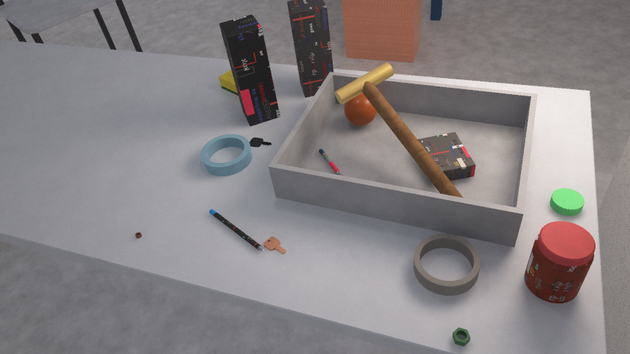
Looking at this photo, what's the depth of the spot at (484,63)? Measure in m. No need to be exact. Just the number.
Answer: 2.18
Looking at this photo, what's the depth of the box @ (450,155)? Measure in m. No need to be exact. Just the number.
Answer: 0.84
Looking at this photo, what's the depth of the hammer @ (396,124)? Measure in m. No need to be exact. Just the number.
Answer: 0.82
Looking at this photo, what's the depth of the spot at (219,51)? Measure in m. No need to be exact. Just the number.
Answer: 2.57
